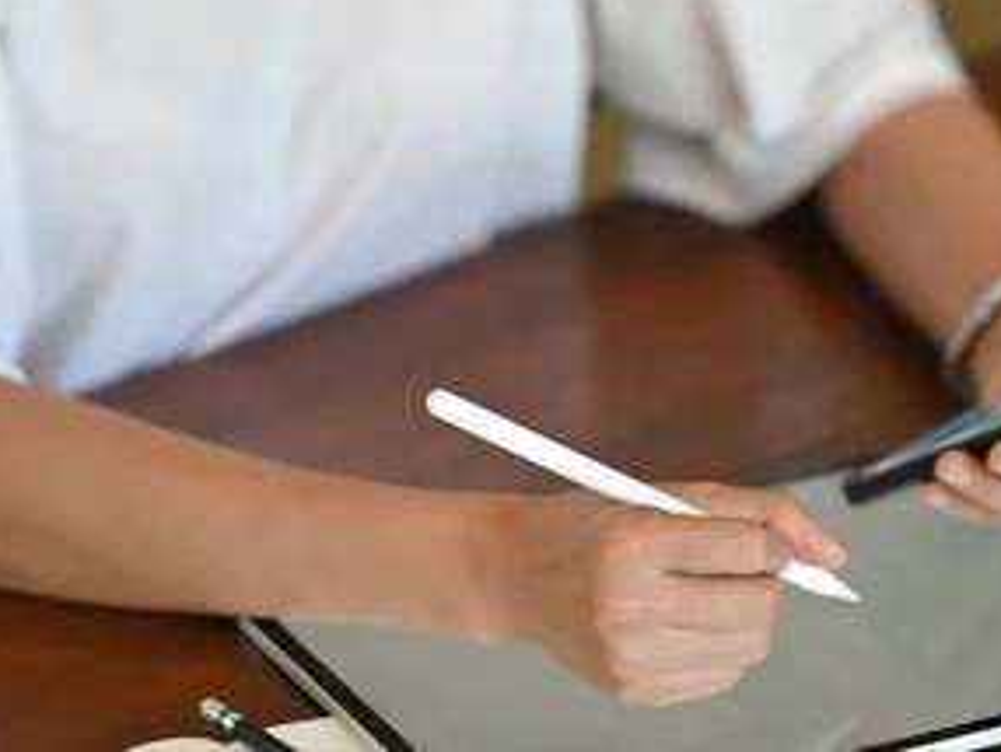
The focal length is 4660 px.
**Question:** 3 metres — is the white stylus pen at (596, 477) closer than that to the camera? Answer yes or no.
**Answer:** Yes

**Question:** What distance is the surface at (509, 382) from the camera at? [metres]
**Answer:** Around 1.767 metres

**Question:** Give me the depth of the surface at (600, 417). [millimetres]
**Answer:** Around 1740 millimetres

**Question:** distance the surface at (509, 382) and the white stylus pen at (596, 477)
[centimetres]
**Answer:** Around 29.5 centimetres

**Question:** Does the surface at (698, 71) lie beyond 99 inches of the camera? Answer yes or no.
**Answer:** No

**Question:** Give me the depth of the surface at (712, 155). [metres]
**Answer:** Around 1.923 metres

